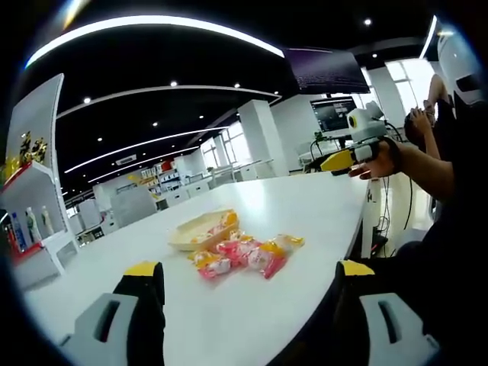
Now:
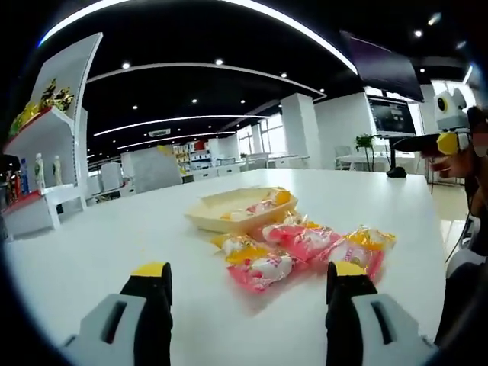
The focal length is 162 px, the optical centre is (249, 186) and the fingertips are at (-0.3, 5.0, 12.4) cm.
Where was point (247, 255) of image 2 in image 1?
[206, 261]
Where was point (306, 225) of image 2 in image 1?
[241, 239]
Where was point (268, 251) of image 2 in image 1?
[218, 257]
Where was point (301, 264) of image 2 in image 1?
[235, 263]
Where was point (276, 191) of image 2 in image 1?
[227, 214]
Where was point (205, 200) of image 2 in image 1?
[179, 229]
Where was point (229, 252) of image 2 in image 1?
[196, 262]
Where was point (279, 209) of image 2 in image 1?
[226, 229]
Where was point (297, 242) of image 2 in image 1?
[233, 251]
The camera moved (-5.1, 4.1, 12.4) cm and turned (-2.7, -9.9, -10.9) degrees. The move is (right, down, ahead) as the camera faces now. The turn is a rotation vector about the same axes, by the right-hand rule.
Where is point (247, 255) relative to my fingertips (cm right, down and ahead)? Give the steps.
Same point in image 1: (206, 261)
Lens distortion: too large to triangulate
Depth: about 15.0 cm
Right of the camera: about -0.2 cm
Down from the camera: about 6.9 cm
Offset = (right, down, depth) - fingertips = (-0.2, 6.9, 15.0) - (-0.3, 5.0, 12.4) = (0.1, 1.9, 2.6) cm
Between the fingers? no
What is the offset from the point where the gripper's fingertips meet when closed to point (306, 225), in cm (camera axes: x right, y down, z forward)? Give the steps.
Same point in image 1: (241, 239)
Lens distortion: too large to triangulate
Depth: about 19.6 cm
Right of the camera: about 7.3 cm
Down from the camera: about 5.0 cm
Offset = (right, down, depth) - fingertips = (7.3, 5.0, 19.6) - (-0.3, 5.0, 12.4) = (7.6, 0.0, 7.2) cm
Between the fingers? no
